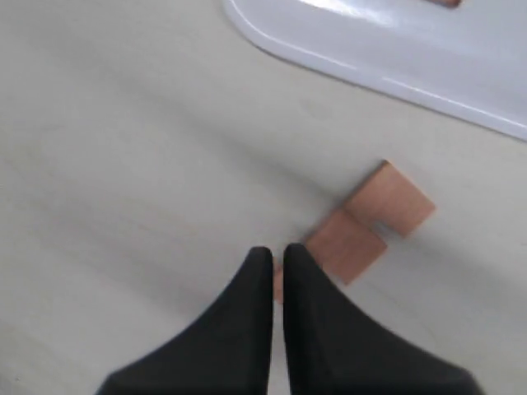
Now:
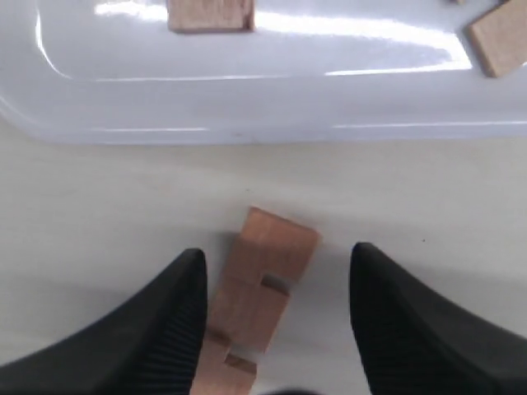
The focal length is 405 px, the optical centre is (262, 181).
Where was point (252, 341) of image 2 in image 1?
[340, 272]
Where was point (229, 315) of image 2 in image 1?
[330, 244]
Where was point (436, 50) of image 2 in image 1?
out of view
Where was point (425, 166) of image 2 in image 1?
out of view
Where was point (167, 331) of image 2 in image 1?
on the gripper
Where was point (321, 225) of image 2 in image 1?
[442, 199]
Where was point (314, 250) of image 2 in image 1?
[426, 217]
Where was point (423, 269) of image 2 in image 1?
[511, 268]
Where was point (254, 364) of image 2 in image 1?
hidden
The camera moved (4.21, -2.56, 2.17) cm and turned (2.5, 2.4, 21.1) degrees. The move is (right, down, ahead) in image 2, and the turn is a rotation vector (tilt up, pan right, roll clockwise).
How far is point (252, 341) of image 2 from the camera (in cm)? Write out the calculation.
In image 1: (340, 272)
Lens distortion: small
With the camera's turn undone = (340, 272) rotated by (-2.5, -2.4, -21.1) degrees = (354, 258)
Shift in x = 354 − 252 = 102 px
Pixels from centre = 354 − 262 = 92 px
Depth = (focal length × move right − pixels from centre × move ahead) / shift = (405 × 4.21 − 92 × 2.17) / 102 = (1705.05 − 199.64) / 102 = 1505.41 / 102 = 14.8 cm
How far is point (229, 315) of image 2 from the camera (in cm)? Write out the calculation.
In image 1: (330, 244)
Lens distortion: small
With the camera's turn undone = (330, 244) rotated by (-2.5, -2.4, -21.1) degrees = (335, 236)
Shift in x = 335 − 229 = 106 px
Pixels from centre = 335 − 262 = 73 px
Depth = (focal length × move right − pixels from centre × move ahead) / shift = (405 × 4.21 − 73 × 2.17) / 106 = (1705.05 − 158.41) / 106 = 1546.64 / 106 = 14.6 cm
